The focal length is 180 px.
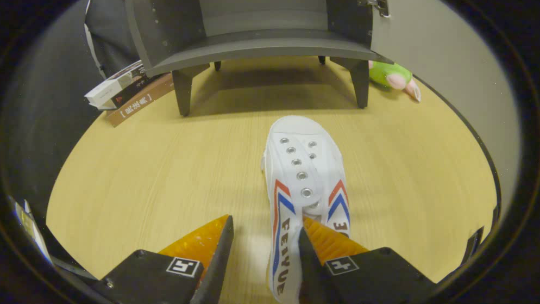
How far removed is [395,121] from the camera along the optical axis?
0.263 metres

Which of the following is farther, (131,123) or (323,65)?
(323,65)

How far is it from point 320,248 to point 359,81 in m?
0.306

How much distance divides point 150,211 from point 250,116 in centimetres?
22.8

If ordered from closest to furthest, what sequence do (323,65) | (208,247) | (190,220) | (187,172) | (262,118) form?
(208,247) → (190,220) → (187,172) → (262,118) → (323,65)

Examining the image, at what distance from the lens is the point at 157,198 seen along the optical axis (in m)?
0.191

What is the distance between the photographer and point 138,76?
0.330m

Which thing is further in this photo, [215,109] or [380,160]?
[215,109]

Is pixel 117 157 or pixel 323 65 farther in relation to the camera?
pixel 323 65

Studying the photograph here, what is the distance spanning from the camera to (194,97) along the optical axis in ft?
1.215

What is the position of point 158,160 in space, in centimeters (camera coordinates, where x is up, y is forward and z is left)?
(-1.4, 23.8, 17.2)

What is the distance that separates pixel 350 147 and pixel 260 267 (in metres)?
0.201

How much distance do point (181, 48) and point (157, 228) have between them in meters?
0.359

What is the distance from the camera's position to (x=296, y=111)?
0.962ft

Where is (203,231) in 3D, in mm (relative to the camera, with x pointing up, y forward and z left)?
(-68, 113, 48)

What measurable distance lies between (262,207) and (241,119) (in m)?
0.173

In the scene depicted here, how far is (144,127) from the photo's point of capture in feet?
1.017

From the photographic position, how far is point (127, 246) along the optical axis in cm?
13.6

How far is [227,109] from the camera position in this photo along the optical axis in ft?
1.033

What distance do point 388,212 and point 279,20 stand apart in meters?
0.527

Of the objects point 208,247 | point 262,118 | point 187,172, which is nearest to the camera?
point 208,247

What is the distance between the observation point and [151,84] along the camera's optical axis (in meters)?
0.379

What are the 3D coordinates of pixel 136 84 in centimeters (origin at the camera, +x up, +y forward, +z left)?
(20.7, 33.9, 34.7)
